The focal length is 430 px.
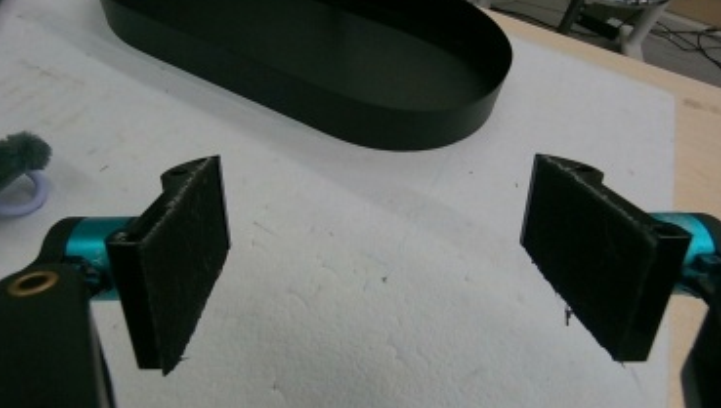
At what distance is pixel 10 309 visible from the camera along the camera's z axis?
0.059 metres

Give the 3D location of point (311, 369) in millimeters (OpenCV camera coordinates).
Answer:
(-18, 62, 156)

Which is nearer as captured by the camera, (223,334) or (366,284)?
(223,334)

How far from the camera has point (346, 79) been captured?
0.277m

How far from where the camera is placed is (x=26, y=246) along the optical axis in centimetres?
17.2

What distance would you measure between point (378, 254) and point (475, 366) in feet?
0.199

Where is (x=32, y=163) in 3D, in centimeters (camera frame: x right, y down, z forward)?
(-13.8, -1.7, 17.0)

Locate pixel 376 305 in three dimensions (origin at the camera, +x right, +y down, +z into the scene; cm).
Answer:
(0.6, 4.2, 17.6)

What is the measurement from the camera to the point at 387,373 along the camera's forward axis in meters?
0.159

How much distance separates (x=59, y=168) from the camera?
20.1cm

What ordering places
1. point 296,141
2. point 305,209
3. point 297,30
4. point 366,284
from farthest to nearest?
point 297,30 → point 296,141 → point 305,209 → point 366,284

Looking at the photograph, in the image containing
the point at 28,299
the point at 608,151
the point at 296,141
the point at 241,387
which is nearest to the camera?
the point at 28,299

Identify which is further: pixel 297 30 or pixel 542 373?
pixel 297 30

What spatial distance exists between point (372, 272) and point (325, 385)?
0.171 ft

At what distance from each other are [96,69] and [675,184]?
14.42 inches

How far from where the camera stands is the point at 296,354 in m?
0.159

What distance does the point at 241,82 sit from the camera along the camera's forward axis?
24.6cm

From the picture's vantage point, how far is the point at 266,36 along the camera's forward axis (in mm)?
298

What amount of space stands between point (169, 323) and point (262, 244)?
0.364 ft

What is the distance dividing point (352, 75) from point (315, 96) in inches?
2.45

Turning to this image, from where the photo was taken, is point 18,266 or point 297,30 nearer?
point 18,266

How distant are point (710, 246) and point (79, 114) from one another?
27.1 centimetres

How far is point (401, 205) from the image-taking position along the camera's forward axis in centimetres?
21.3
